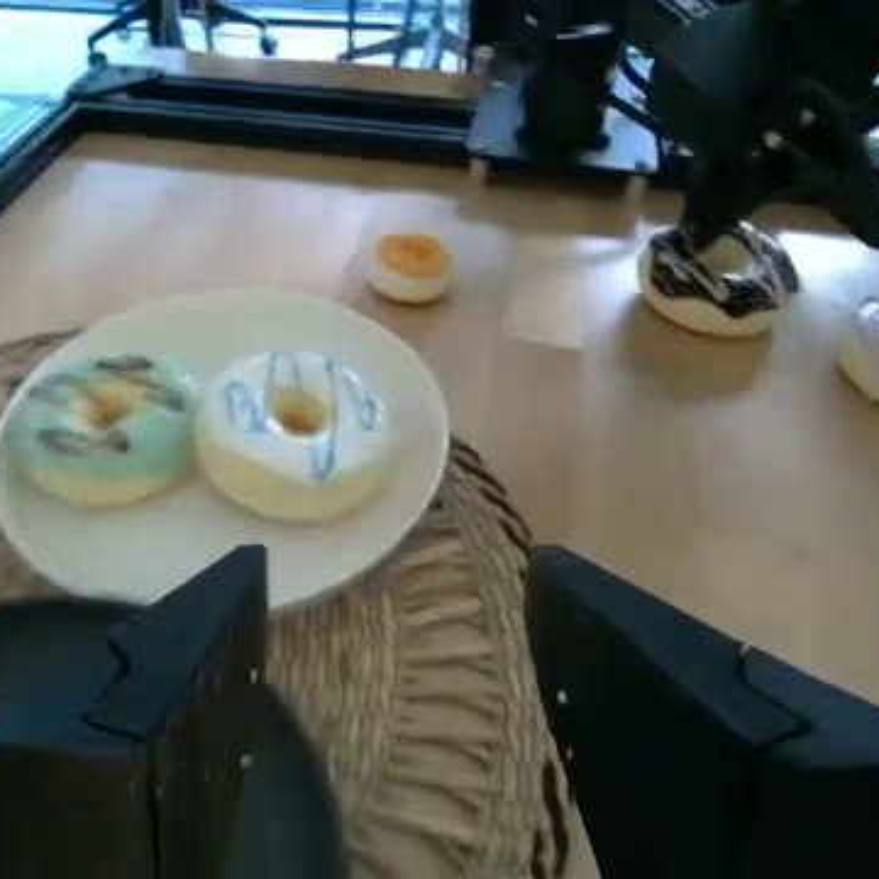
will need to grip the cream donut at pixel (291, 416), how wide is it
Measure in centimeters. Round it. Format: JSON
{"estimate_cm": 8}
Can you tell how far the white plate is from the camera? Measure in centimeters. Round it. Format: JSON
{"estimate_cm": 32}
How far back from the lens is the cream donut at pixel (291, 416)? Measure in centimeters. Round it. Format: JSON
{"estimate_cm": 33}
